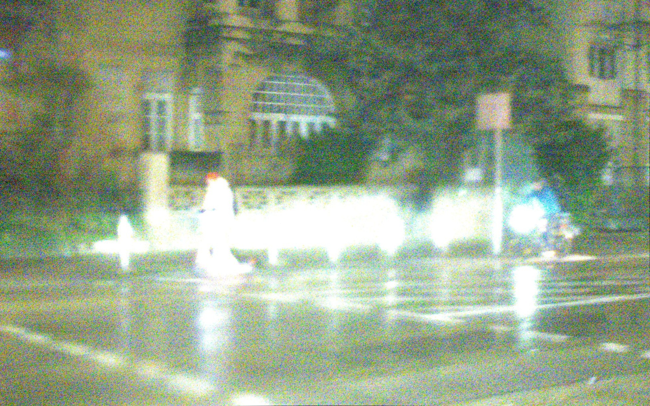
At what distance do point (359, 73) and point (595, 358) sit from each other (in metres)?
21.4

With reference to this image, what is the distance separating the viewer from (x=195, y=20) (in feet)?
101

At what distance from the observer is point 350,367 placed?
365 inches

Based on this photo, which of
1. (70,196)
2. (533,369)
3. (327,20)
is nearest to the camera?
(533,369)

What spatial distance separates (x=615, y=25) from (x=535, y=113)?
53.5 feet

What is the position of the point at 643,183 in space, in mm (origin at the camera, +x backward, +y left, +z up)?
(-43871, -12134, 565)

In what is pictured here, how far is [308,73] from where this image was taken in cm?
3094

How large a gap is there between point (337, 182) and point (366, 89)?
8.73 ft

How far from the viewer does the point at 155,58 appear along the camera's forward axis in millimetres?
30090

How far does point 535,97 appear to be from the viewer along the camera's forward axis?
1097 inches

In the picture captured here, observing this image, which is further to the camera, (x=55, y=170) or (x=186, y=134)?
(x=186, y=134)

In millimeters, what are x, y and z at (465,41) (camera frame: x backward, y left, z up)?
(-27967, -3438, 3762)

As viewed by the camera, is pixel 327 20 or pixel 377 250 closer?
pixel 377 250

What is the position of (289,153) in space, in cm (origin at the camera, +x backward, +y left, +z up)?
(-2719, 77, 105)

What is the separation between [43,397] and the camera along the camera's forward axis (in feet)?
25.5

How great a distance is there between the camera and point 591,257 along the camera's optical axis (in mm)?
25926

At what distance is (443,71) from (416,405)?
2064cm

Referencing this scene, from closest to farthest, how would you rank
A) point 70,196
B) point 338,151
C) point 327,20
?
point 70,196 < point 338,151 < point 327,20

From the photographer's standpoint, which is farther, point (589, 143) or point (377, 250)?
point (589, 143)

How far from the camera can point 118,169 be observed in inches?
900

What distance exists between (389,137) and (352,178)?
1.57 metres

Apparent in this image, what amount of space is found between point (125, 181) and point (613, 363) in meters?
14.9

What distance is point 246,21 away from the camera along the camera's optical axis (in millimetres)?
29645
